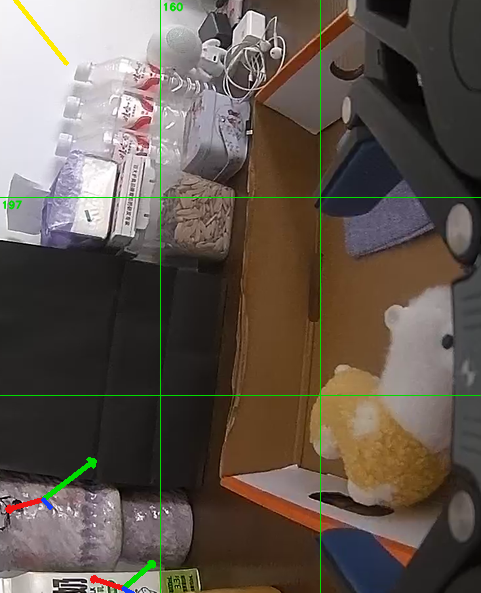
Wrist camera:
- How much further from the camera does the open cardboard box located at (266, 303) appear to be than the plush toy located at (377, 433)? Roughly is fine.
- About 16 centimetres
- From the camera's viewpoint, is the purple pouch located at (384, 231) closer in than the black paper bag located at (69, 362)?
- Yes
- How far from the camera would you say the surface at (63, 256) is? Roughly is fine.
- About 51 centimetres
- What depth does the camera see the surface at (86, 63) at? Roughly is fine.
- About 63 centimetres
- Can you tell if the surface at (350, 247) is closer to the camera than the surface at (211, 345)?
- Yes
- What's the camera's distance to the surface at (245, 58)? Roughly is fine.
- About 61 centimetres
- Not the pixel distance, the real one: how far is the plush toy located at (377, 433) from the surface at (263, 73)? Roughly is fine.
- About 50 centimetres
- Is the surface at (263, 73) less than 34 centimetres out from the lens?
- No
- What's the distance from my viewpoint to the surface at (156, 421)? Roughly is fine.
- About 54 centimetres
